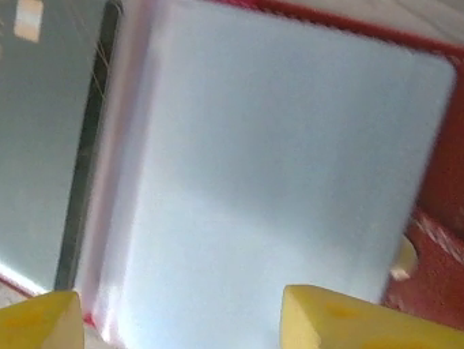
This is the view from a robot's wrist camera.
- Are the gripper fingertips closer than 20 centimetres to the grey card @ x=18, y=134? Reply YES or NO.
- YES
